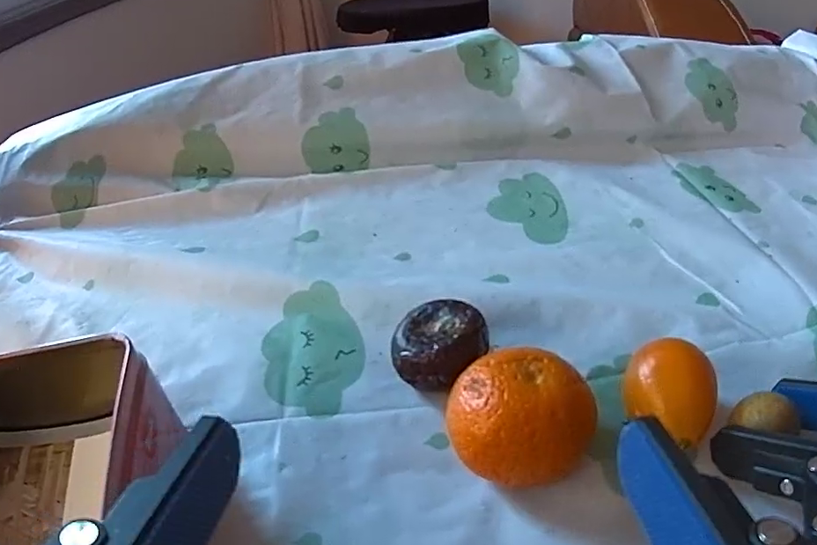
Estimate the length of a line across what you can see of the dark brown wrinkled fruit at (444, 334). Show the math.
True span ≈ 3.8 cm
Edge pixels: (400, 378), (474, 306)
Span in the image = √((474 - 400)² + (378 - 306)²) = 103 px
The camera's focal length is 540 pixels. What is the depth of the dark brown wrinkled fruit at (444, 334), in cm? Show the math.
Depth = focal length × true span / span in the image = 540 × 3.8 / 103 = 19.9 cm
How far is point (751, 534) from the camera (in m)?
0.069
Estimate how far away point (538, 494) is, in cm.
16.1
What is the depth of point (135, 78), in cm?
135.8
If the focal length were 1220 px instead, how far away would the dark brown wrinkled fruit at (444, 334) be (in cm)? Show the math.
Depth = focal length × true span / span in the image = 1220 × 3.8 / 103 = 45.0 cm
